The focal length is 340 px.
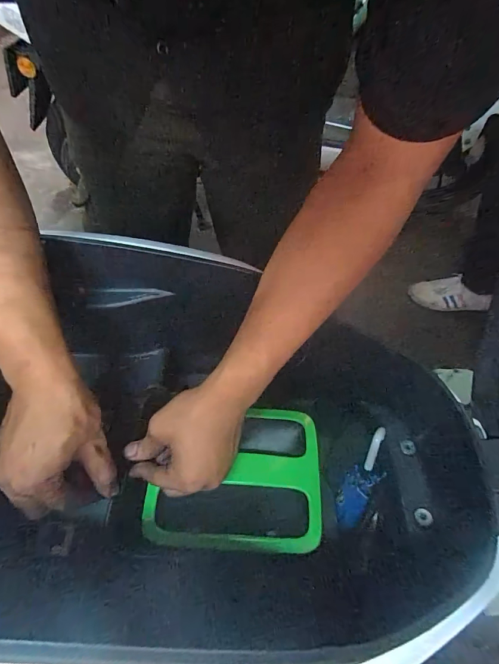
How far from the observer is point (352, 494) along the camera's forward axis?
43.2 cm

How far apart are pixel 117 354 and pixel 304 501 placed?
0.259 meters

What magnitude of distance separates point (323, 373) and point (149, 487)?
29.3cm

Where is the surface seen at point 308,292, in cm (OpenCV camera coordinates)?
(4.9, -3.3, 28.3)

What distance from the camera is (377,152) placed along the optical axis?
0.265m

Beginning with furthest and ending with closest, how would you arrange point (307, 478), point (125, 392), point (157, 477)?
1. point (125, 392)
2. point (307, 478)
3. point (157, 477)

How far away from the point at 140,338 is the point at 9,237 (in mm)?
185

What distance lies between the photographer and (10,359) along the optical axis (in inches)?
10.07

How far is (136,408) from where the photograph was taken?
1.273 feet

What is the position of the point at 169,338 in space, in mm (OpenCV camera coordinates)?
(-100, 8, 419)

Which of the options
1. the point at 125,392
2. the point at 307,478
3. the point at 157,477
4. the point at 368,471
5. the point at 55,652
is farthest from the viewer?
the point at 368,471

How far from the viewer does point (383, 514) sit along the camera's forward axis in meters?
0.407

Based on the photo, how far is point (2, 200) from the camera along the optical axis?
0.240 m

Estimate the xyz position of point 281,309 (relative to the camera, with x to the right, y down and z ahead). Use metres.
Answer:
(0.027, -0.019, 0.291)

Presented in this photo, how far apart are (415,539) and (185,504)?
0.258 m

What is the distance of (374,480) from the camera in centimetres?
43.2

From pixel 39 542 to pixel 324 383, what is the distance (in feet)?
1.263

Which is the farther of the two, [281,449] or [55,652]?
[281,449]

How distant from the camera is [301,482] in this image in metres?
0.349

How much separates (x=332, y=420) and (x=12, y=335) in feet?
1.318

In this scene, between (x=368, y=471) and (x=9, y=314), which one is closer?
(x=9, y=314)

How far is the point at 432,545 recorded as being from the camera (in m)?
0.366

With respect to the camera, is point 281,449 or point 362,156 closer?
point 362,156
